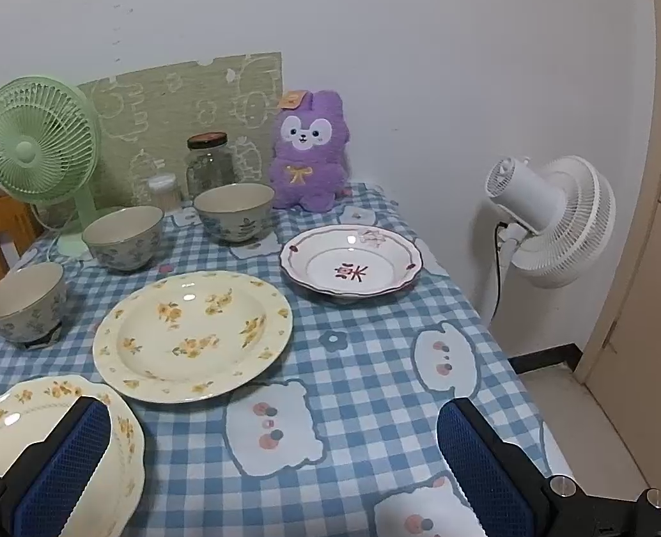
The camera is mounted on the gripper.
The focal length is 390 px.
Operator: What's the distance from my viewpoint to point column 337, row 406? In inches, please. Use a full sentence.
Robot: Point column 337, row 406 is at a depth of 13.1 inches.
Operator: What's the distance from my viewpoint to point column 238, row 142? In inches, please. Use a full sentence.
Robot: Point column 238, row 142 is at a depth of 28.5 inches.
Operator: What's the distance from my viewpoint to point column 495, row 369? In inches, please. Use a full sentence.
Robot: Point column 495, row 369 is at a depth of 14.4 inches.
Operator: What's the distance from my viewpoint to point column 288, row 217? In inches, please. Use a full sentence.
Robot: Point column 288, row 217 is at a depth of 25.7 inches.
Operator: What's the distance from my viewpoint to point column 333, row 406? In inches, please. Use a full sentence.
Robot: Point column 333, row 406 is at a depth of 13.1 inches.
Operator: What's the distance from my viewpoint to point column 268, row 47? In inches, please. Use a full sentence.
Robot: Point column 268, row 47 is at a depth of 25.2 inches.
